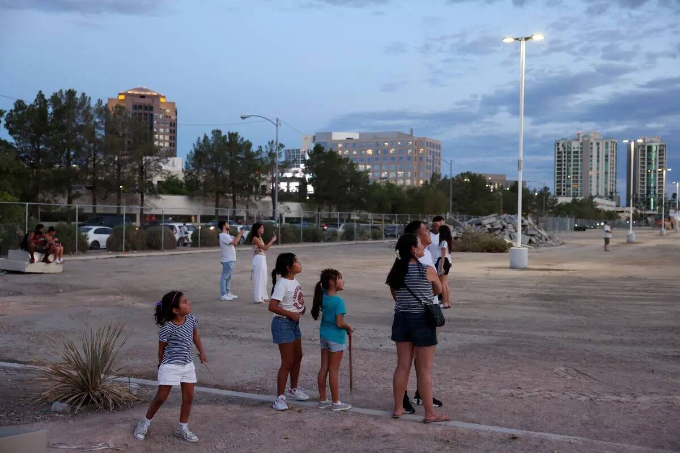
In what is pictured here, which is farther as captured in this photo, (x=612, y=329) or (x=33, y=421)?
(x=612, y=329)

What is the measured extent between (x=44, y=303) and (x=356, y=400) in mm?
9637

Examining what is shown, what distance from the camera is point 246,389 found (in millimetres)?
7062

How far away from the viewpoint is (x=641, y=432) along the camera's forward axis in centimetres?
564

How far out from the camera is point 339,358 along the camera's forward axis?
6.15 metres

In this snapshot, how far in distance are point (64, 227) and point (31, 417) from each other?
2555 cm

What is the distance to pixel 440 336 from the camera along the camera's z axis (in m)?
10.2

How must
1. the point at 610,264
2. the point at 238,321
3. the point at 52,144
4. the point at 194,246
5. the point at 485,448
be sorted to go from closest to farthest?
the point at 485,448 < the point at 238,321 < the point at 610,264 < the point at 194,246 < the point at 52,144

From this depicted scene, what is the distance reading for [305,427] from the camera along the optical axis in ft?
18.7

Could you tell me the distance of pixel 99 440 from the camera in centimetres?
529

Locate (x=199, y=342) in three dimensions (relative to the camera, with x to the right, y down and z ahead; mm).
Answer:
(-1151, 951, 5512)

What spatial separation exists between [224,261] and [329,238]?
3802 cm

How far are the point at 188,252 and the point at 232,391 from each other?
27743mm

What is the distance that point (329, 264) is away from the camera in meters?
27.5

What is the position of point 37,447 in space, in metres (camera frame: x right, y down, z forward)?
(-1.68, 1.23, 3.73)

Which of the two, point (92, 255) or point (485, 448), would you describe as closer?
point (485, 448)

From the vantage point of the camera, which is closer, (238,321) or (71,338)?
(71,338)

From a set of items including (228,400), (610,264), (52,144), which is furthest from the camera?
(52,144)

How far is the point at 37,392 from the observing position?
266 inches

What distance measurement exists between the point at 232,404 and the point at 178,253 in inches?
1061

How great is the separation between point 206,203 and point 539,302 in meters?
58.4

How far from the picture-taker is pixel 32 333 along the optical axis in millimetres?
10281

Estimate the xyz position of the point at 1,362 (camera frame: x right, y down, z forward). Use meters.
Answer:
(-4.12, 1.65, 8.18)
